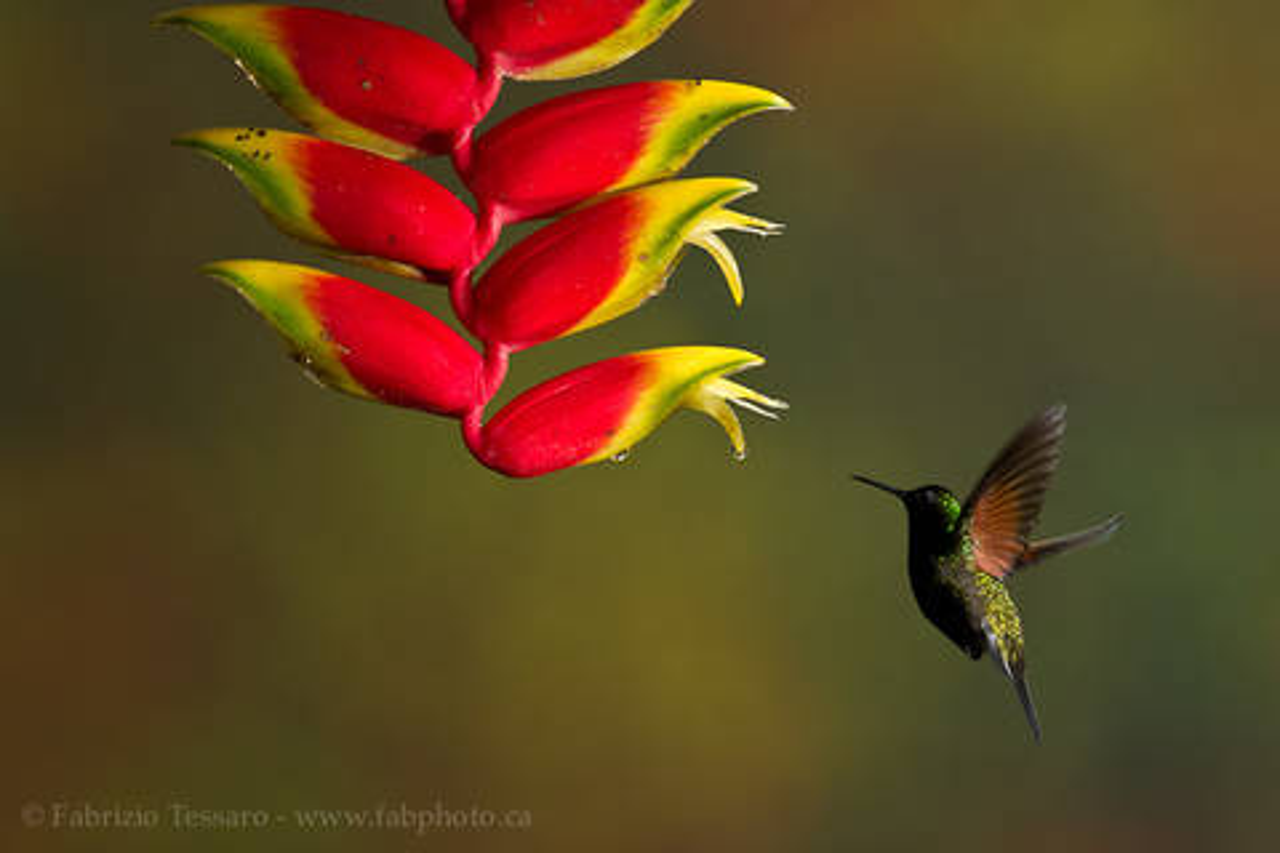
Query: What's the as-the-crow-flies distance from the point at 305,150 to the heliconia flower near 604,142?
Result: 0.070 m
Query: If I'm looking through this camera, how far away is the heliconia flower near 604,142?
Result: 0.554 m
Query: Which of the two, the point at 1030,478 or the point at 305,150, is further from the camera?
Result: the point at 1030,478
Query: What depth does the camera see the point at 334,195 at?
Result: 0.543 m
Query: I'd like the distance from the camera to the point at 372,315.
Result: 0.550 m
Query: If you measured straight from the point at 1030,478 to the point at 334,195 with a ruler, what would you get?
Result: 0.230 m
